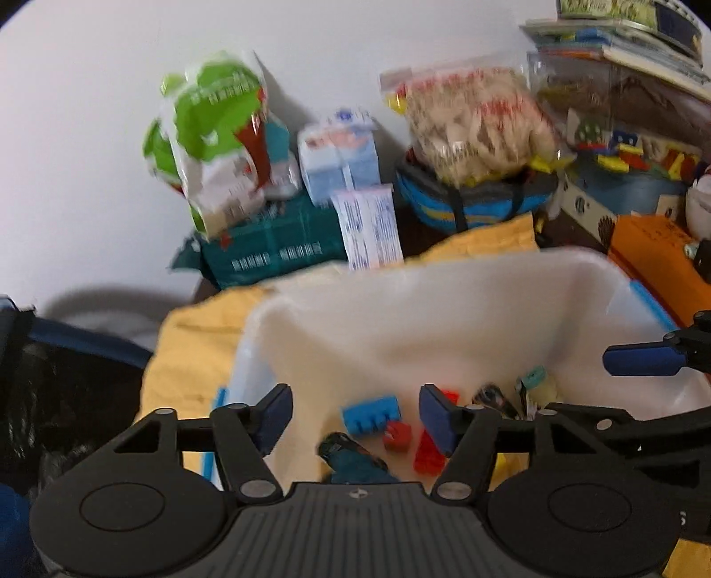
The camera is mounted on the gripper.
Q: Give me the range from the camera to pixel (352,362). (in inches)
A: 9.2 inches.
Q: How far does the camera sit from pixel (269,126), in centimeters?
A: 38.1 centimeters.
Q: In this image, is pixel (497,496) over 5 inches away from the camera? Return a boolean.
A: False
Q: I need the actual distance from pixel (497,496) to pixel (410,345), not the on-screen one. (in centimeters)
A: 17.4 centimeters.
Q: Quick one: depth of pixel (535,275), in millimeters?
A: 195 millimeters.
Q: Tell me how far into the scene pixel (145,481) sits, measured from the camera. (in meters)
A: 0.055 meters.
